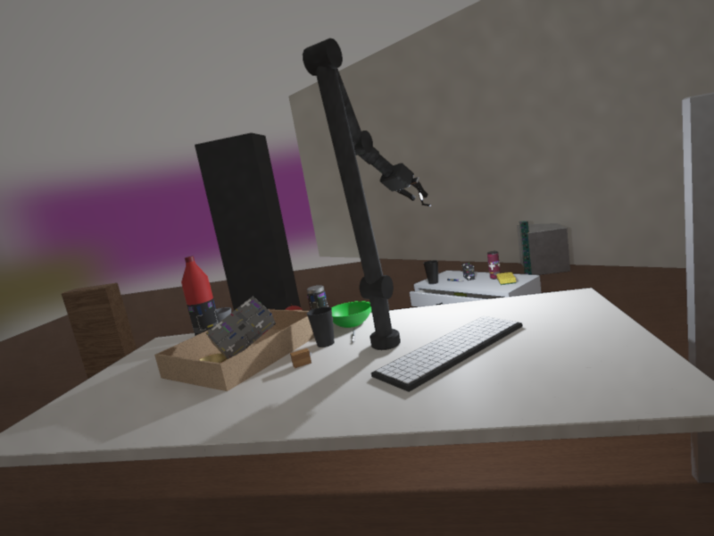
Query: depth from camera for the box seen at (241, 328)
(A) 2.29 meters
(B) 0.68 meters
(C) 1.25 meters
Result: C
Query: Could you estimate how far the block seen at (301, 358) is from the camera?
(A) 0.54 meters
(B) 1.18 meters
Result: B
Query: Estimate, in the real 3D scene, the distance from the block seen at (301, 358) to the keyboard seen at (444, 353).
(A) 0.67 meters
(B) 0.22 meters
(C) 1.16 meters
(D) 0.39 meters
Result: D
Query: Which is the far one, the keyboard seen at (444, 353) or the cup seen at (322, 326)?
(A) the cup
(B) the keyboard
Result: A
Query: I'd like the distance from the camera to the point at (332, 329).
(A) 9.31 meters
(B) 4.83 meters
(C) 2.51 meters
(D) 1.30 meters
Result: D
